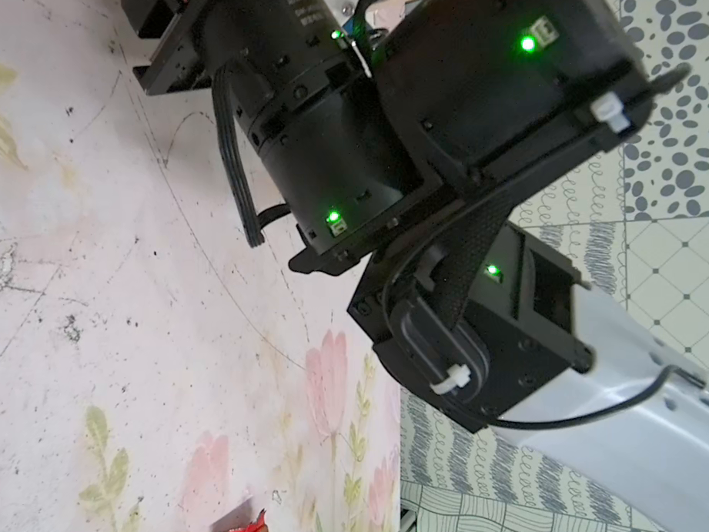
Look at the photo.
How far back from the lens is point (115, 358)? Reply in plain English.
It's 25.5 centimetres away.

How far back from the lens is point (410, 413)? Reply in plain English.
It's 83.0 centimetres away.

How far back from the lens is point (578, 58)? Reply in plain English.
It's 16.6 centimetres away.

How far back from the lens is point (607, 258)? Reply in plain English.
It's 75.9 centimetres away.

